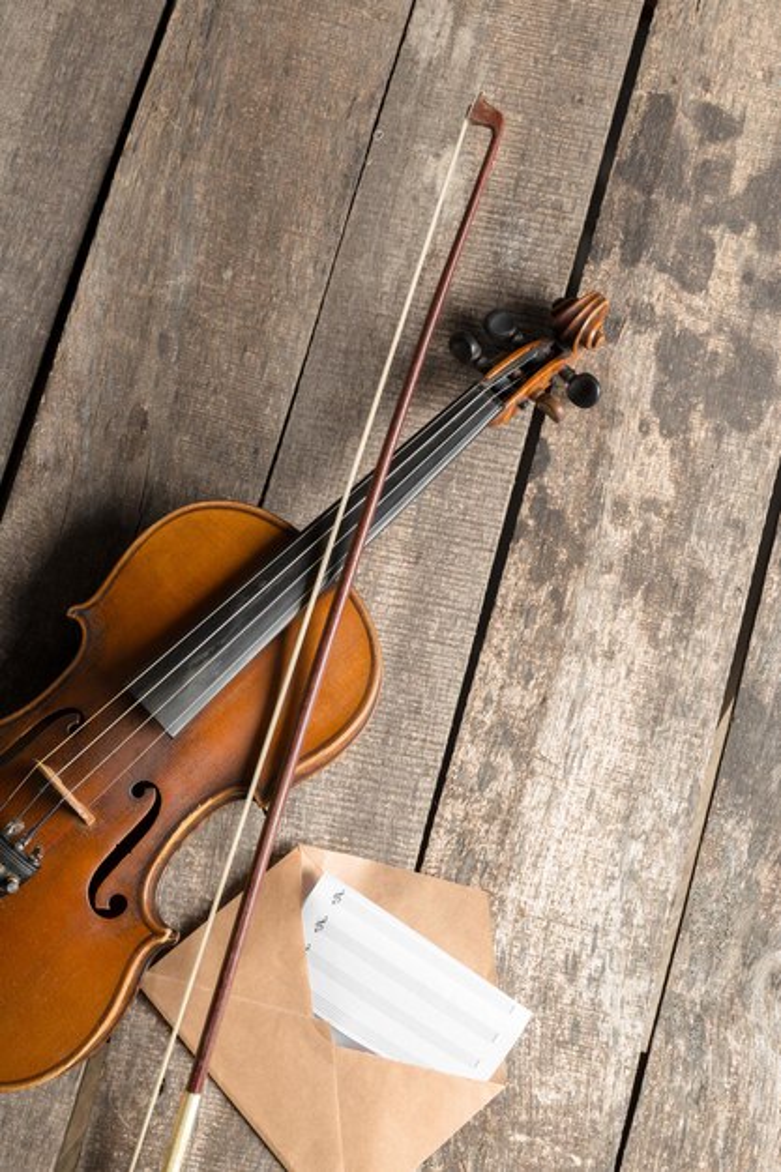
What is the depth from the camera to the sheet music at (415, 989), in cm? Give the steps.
Opposite edges: (301, 913), (508, 1054)
Actual size across the view: about 14.6 cm
Apparent size = sqrt((508 - 301)^2 + (1054 - 913)^2) = 250 px
Focal length: about 2610 px
Distance from the camera = focal length * actual size / apparent size = 2610 * 14.6 / 250 = 152.4 cm
